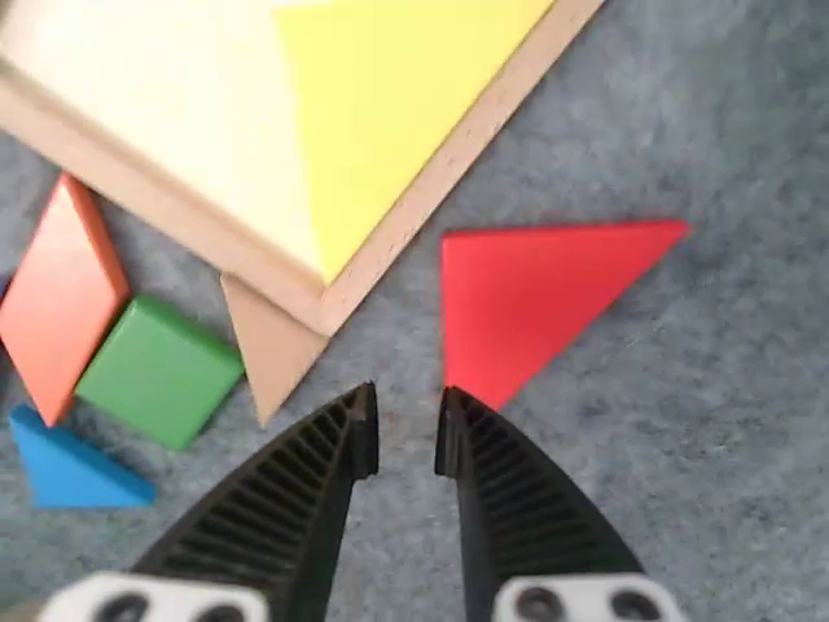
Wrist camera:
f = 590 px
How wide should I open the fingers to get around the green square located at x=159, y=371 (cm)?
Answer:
About 3.6 centimetres across.
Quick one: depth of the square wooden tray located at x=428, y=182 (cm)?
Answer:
15.3 centimetres.
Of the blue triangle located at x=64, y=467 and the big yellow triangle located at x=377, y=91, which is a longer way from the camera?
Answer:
The blue triangle is further away.
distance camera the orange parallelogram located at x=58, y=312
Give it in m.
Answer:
Depth: 0.160 metres.
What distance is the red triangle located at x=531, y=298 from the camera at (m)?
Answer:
Depth: 0.167 metres.
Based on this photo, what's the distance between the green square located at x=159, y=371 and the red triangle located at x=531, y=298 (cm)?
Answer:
About 10.8 centimetres apart.
